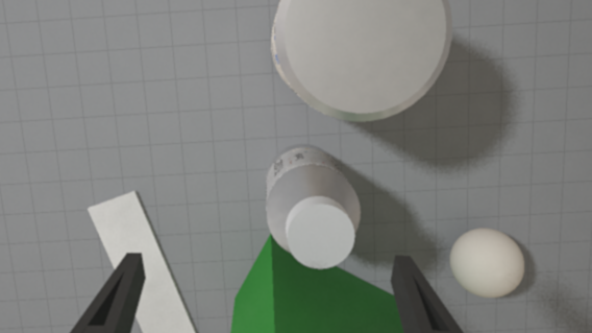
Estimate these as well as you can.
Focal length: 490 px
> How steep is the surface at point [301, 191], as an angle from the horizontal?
63°
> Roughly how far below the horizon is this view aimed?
77°
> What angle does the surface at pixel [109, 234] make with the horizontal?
0°
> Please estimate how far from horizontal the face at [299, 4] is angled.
0°
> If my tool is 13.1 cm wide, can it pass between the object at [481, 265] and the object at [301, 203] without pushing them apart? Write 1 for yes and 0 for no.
0
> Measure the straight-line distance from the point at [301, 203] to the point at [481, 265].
13.9 cm
